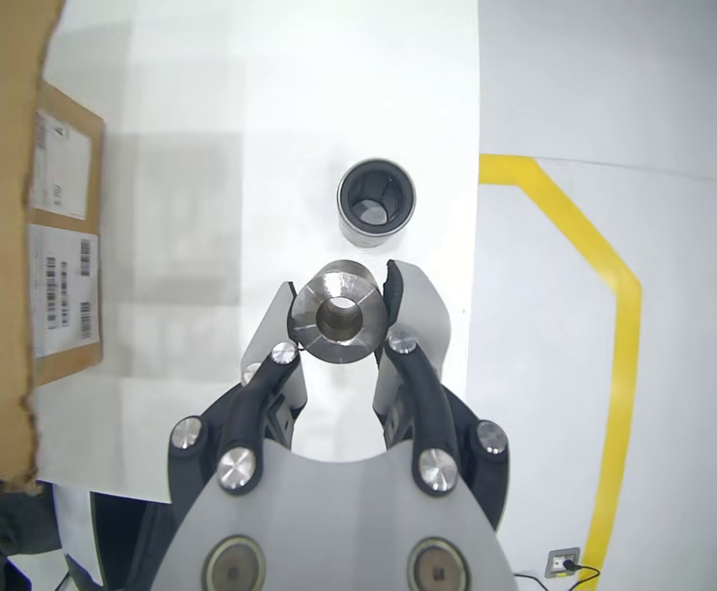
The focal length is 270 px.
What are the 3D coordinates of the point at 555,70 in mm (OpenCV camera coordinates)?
(719, -731, 827)

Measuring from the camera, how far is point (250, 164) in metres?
0.24

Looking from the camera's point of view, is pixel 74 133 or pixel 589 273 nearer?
pixel 74 133

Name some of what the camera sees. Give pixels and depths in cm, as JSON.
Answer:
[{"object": "held sleeve", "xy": [339, 324], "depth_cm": 10.5}]

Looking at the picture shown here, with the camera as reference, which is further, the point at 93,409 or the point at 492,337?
the point at 492,337

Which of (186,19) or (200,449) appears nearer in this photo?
(200,449)

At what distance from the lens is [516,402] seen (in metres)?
0.83

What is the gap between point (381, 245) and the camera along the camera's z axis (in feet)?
0.79

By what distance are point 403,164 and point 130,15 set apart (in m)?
0.32

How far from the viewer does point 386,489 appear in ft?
0.18

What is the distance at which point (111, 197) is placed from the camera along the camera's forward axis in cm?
24.5

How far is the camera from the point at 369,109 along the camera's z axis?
236mm

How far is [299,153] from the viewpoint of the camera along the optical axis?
0.24 metres

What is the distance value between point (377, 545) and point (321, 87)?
298 mm

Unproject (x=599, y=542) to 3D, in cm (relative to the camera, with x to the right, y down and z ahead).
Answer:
(93.0, 95.2, 81.2)

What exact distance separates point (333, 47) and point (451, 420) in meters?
0.30

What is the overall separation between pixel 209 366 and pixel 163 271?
0.327 feet

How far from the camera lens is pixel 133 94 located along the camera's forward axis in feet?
0.79
